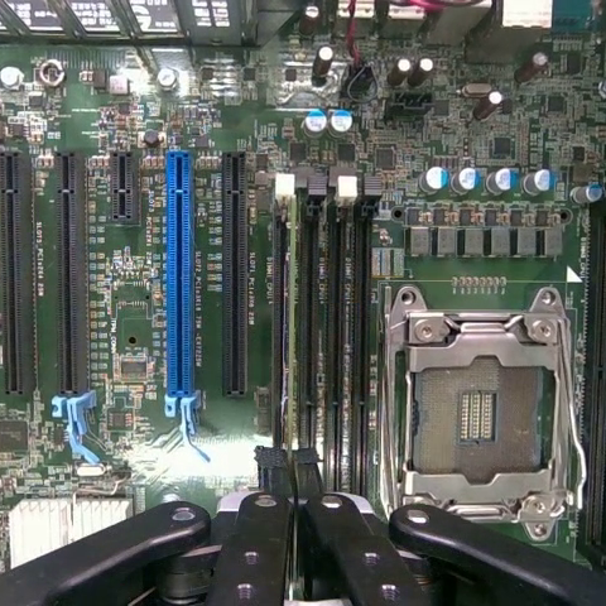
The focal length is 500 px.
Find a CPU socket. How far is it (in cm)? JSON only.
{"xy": [477, 428], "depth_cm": 19.5}
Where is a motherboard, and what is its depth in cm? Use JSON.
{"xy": [188, 259], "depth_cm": 18.5}
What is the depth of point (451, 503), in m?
0.19
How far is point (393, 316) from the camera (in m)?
0.19
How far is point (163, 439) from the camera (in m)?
0.20
